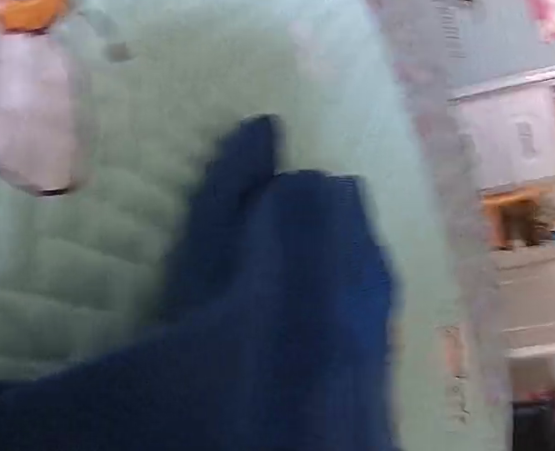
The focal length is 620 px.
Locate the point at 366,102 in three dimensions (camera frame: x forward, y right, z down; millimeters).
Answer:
(469, 69, -95)

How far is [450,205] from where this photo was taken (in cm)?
84.7

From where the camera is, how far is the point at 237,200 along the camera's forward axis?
0.644 ft

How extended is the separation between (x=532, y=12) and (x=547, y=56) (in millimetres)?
171

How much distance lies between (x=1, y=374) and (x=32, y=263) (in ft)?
0.09

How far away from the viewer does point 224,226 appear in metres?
0.19

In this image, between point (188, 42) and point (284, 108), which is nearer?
point (188, 42)

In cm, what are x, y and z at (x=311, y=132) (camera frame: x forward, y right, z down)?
(32.2, 1.8, -4.8)

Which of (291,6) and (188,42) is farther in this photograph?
(291,6)

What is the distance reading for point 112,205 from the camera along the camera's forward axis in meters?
0.16

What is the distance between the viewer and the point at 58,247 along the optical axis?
0.14 meters

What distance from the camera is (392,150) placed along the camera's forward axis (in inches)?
20.10

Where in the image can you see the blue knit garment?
(233, 405)

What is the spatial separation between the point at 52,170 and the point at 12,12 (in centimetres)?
4.2

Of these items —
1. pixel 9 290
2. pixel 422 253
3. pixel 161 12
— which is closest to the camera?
pixel 9 290

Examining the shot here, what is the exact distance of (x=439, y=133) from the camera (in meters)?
0.91

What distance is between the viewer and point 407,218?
50.5cm

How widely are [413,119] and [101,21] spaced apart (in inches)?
21.87
